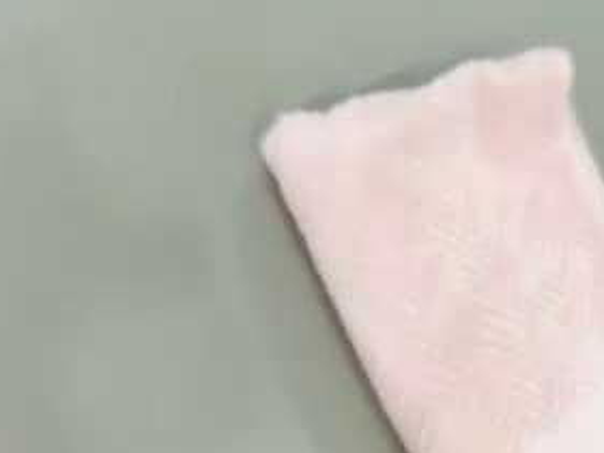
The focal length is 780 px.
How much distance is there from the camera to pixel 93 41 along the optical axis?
468 mm

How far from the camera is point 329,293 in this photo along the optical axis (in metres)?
0.460

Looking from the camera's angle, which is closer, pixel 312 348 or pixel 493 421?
pixel 493 421

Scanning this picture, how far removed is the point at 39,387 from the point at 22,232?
8.7 centimetres

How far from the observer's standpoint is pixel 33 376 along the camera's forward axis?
40.1 centimetres

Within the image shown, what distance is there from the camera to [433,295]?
409 millimetres

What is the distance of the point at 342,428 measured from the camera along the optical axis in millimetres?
438

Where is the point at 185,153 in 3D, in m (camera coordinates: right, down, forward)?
(-0.069, -0.044, 0.462)

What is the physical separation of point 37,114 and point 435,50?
0.885 ft

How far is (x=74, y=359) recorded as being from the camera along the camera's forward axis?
0.409 m

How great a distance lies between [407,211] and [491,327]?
0.078 meters

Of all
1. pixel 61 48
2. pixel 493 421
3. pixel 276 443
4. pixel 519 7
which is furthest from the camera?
pixel 519 7

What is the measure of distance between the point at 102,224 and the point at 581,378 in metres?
0.288

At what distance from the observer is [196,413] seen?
0.419 m

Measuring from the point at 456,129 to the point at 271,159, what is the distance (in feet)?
0.356

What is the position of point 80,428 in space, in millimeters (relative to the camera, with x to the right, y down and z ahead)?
(-120, 107, 399)

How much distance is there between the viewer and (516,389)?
40.4 cm

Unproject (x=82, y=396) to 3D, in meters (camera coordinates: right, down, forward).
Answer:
(-0.120, 0.090, 0.405)

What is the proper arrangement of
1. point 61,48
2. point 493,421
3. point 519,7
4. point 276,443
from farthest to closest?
point 519,7, point 61,48, point 276,443, point 493,421

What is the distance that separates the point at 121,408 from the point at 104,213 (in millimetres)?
111

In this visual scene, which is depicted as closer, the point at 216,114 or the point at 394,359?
the point at 394,359

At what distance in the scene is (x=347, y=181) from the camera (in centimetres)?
42.1

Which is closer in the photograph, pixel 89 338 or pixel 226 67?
pixel 89 338
